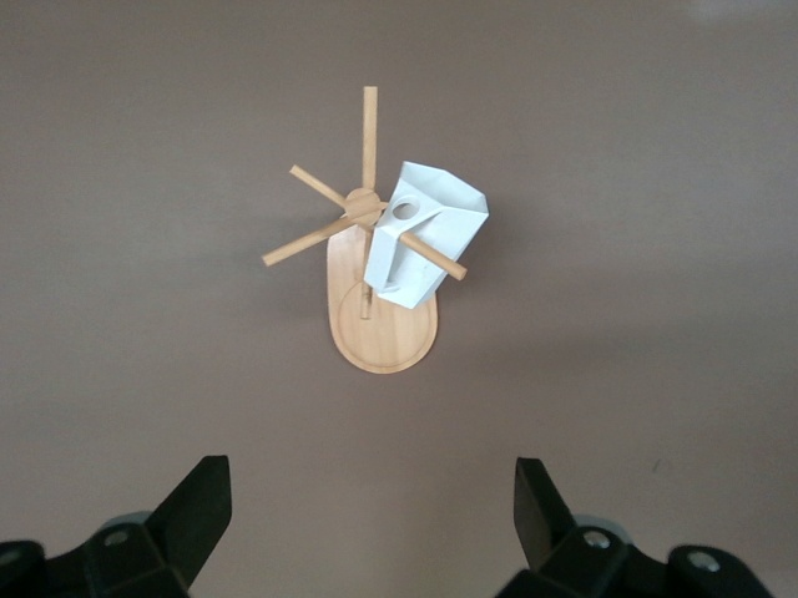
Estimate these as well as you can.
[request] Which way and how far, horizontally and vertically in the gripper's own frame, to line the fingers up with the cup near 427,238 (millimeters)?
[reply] right 28 millimeters and up 94 millimeters
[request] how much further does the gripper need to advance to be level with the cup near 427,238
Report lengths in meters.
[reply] 0.217 meters
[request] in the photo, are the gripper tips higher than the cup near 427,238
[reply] no
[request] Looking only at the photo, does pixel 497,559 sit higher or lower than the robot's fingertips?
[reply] lower
